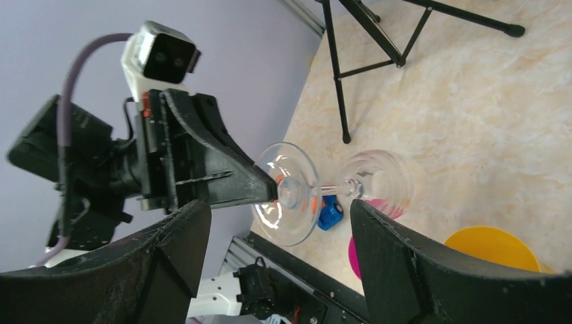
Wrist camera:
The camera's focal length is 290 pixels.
**What depth does the camera see the surface at (220,206) at, in m?**
Around 0.218m.

**What depth does the camera see the surface at (354,299) at, in m?**
Around 0.535m.

**What depth does the camera see the surface at (322,106) at, in m?**
Around 0.801m.

**What depth does the camera see the surface at (465,250) at, in m?**
Around 0.300m.

**What depth does the camera see the surface at (505,98) at, in m?**
Around 0.461m.

**What depth does the camera see the surface at (495,237) at, in m?**
Around 0.278m.

**How far is the surface at (220,206) located from the surface at (505,98), in m?**
approx 0.487m

